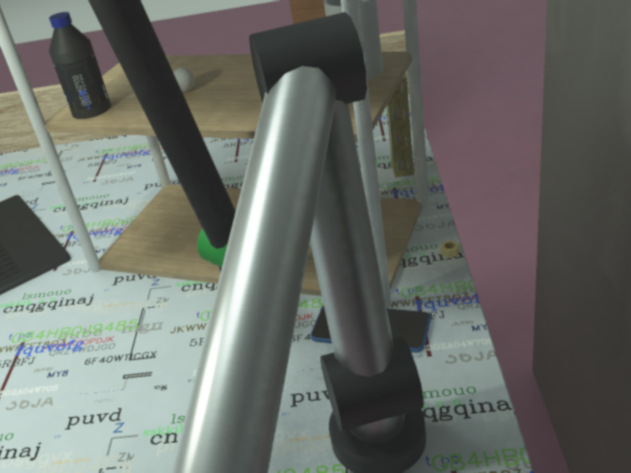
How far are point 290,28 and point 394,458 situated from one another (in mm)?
474

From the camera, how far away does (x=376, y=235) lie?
3.253 ft

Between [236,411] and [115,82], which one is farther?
[115,82]

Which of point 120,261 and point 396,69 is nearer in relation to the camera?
point 396,69

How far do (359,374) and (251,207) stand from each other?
277 mm

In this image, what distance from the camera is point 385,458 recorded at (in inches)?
32.05

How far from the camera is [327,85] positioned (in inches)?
26.10

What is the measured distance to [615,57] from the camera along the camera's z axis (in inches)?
47.73

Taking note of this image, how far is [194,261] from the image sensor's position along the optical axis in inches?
47.62

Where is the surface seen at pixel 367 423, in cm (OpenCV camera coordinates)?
(5.7, 20.5, 80.2)

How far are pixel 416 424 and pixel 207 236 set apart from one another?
1.200 feet

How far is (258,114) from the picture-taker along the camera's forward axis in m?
1.009

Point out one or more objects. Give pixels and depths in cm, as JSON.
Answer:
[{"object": "nut", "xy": [450, 249], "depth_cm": 113.8}, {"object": "box", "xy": [400, 130], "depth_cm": 130.1}, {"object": "bottle", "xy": [77, 68], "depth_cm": 104.1}]

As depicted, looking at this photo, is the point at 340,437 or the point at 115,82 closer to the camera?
the point at 340,437

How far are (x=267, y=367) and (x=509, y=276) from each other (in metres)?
2.130

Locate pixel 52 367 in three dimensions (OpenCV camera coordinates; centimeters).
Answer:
(-38.9, 19.4, 106.1)

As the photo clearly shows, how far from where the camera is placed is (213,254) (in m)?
0.993

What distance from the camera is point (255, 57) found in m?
0.685
